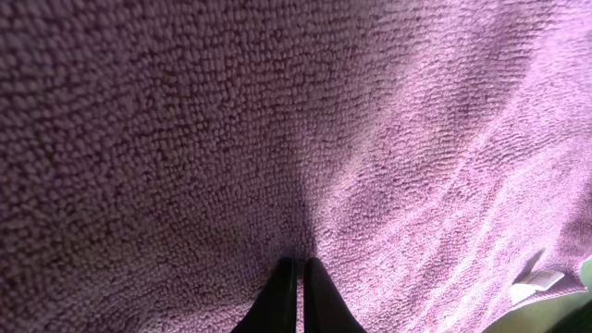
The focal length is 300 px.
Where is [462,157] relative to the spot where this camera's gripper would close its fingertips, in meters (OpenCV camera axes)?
(0.061, -0.037, 0.015)

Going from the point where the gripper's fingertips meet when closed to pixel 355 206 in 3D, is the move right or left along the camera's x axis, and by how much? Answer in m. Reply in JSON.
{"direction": "right", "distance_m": 0.019}

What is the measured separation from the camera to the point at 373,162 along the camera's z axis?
8.9 cm

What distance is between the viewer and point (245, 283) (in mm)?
85

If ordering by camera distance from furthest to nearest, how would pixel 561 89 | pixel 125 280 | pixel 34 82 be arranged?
pixel 561 89, pixel 125 280, pixel 34 82

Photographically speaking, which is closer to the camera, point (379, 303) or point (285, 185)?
point (285, 185)

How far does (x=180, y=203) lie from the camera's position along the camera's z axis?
66mm

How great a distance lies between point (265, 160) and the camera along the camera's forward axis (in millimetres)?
71

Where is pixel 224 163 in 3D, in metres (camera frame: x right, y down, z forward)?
(-0.016, -0.001, 0.067)

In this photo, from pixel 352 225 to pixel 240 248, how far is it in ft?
0.121

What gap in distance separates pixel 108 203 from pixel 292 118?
4.2 cm

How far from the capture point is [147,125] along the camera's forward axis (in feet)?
0.186

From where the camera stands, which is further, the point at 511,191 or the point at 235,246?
the point at 511,191

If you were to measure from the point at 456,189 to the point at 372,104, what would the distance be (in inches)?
2.42

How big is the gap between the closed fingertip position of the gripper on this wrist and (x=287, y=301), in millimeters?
28

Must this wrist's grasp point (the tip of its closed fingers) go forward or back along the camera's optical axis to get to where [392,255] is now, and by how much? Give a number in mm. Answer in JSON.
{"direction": "forward", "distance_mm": 20}

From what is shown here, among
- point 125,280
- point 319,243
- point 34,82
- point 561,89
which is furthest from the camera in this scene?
point 561,89

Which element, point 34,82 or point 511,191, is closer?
point 34,82

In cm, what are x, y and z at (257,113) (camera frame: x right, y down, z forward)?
(-0.9, -1.2, 6.6)

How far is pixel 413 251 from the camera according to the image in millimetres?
120

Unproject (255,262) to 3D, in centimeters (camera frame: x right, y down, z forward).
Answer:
(-1.2, 2.6, 8.4)

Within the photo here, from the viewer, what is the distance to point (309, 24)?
0.206 feet

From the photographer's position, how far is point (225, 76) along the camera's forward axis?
6.0 cm

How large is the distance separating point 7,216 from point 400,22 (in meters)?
0.091

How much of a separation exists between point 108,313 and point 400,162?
0.088 metres

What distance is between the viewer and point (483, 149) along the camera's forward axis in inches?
4.51
